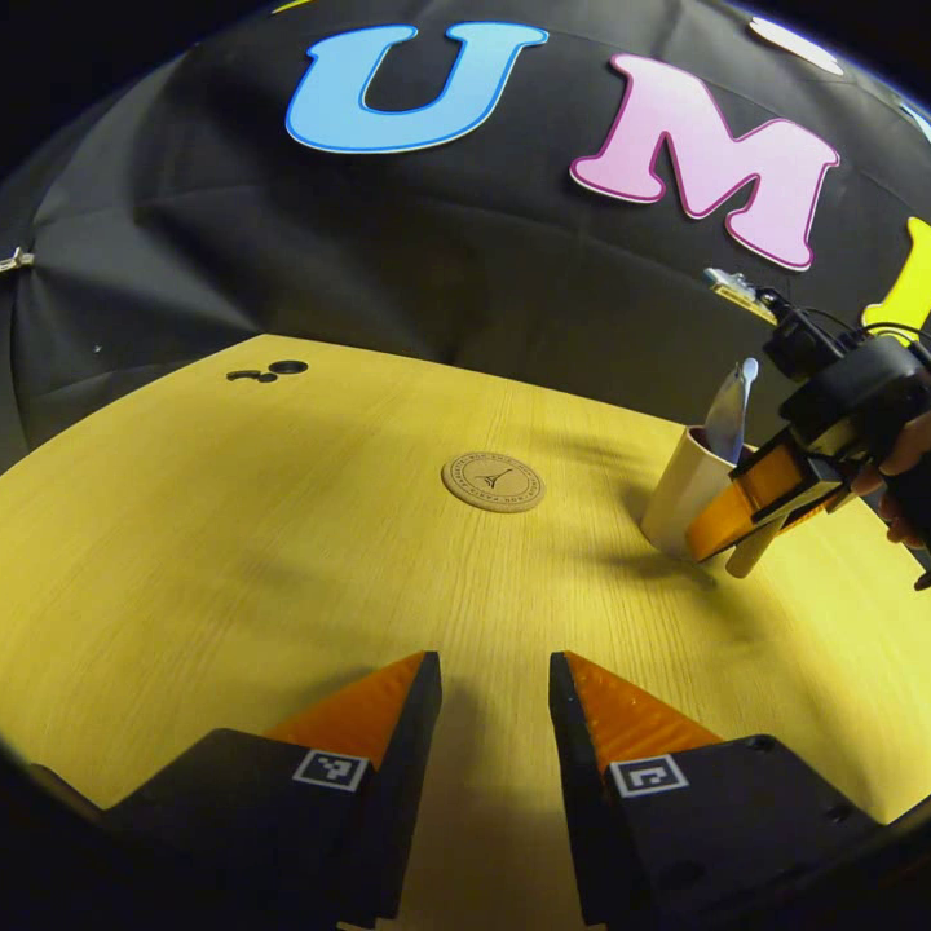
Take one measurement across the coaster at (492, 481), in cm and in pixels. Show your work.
Actual span ≈ 9.2 cm
Edge pixels: (441, 472), (544, 491)
Span in pixels = sqrt((544 - 441)^2 + (491 - 472)^2) = 105 px
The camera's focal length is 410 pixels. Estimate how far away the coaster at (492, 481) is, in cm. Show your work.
Depth = focal length * actual span / span in pixels = 410 * 9.2 / 105 = 35.9 cm
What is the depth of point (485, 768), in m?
0.144
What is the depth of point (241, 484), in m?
0.273
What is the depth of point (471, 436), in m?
0.426
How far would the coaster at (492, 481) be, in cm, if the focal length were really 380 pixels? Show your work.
Depth = focal length * actual span / span in pixels = 380 * 9.2 / 105 = 33.3 cm
